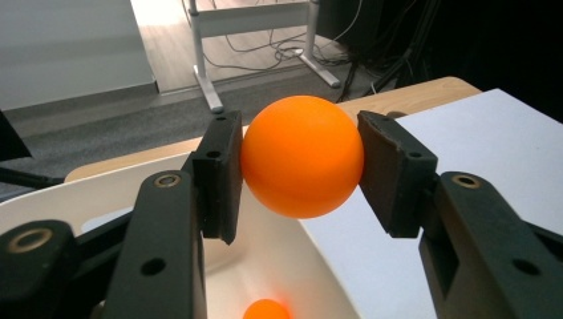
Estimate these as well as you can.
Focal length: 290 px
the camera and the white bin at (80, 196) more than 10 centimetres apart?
Yes
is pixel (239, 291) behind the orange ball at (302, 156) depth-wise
Yes
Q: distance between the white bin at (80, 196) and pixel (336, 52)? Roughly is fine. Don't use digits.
Two hundred thirty-one centimetres
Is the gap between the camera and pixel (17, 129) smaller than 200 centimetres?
Yes
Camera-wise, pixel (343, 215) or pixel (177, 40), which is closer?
Pixel (343, 215)
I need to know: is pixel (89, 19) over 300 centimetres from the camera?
No
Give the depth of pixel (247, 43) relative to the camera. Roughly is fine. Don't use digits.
Two hundred thirty centimetres
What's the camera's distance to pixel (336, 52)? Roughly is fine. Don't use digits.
Two hundred twenty-five centimetres
